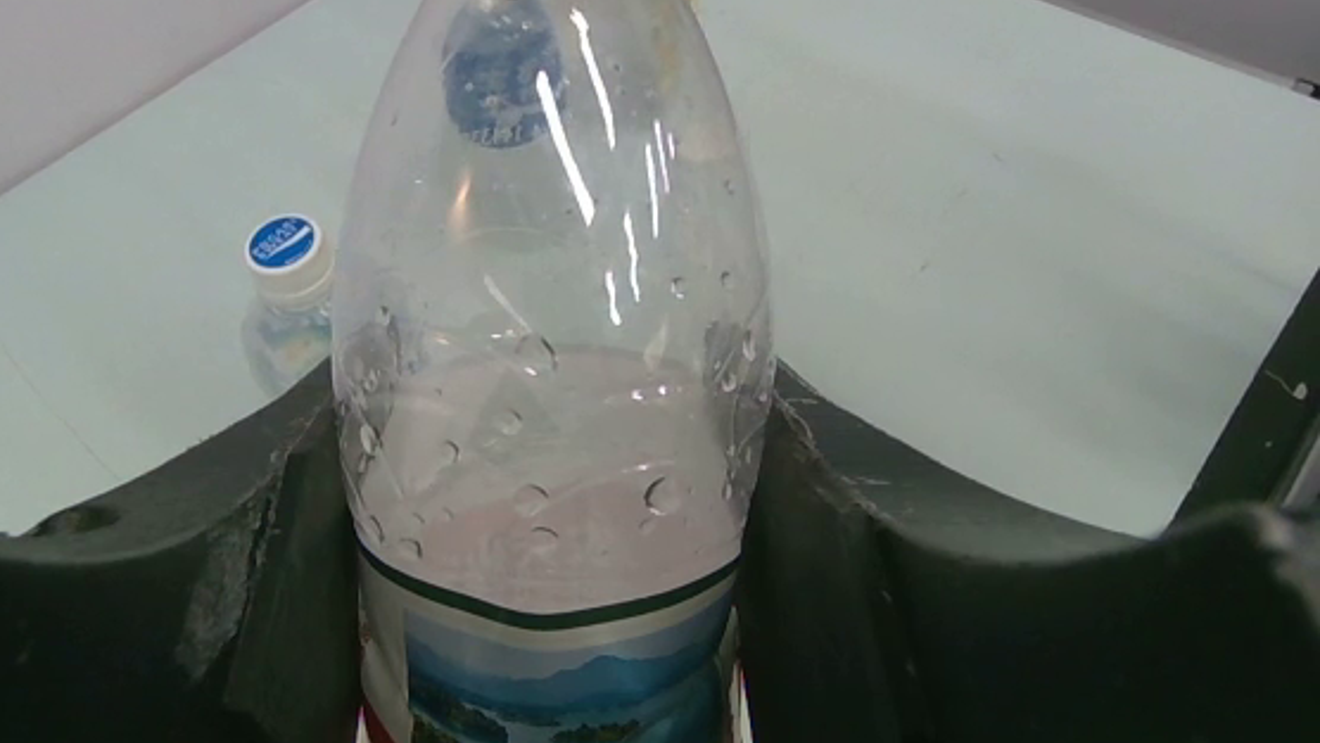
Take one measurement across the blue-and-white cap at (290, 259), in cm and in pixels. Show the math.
Actual size ≈ 3.4 cm
Endpoints: (290, 214), (290, 305)
Size in the image = 305 − 214 = 91 px
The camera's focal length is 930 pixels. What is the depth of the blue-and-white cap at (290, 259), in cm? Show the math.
Distance = focal length × actual size / size in the image = 930 × 3.4 / 91 = 34.7 cm
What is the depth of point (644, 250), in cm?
9.8
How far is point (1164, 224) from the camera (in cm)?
54.1
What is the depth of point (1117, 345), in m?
0.49
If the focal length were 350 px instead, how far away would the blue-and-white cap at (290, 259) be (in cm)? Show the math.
Distance = focal length × actual size / size in the image = 350 × 3.4 / 91 = 13.1 cm
